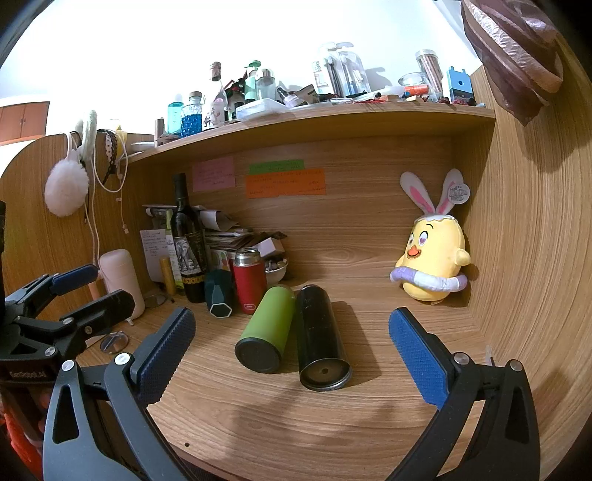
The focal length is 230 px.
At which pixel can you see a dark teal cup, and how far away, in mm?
(219, 296), 423 mm

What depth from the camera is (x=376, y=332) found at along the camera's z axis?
0.352 metres

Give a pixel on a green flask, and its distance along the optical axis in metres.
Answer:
(268, 329), 0.299 metres

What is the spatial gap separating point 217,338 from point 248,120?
1.211 feet

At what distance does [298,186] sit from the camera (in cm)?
54.5

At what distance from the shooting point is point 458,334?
29.2 cm

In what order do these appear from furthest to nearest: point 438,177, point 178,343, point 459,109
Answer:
point 438,177, point 459,109, point 178,343

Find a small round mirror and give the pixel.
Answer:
[114,341]

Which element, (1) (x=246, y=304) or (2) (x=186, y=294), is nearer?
(1) (x=246, y=304)

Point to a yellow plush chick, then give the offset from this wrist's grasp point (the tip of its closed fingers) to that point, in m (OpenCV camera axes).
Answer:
(433, 266), offset (0.253, 0.002, 0.225)

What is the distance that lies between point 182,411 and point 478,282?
0.517 m

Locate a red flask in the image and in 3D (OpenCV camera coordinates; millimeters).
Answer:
(248, 279), at (-79, 62, 413)

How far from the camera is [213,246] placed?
1.701ft

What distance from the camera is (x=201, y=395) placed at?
0.239 metres

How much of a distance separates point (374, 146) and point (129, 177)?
0.611 metres

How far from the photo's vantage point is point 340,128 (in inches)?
14.66

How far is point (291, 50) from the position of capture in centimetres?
45.0

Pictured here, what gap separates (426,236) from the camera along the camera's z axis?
37.7 cm

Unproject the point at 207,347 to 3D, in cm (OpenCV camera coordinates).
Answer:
(-14.4, 17.4, 34.1)

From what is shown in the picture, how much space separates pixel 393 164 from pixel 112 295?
540mm

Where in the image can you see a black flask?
(320, 337)

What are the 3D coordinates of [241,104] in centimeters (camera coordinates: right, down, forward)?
(-10.6, -29.7, 40.6)

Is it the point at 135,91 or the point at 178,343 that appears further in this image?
the point at 135,91
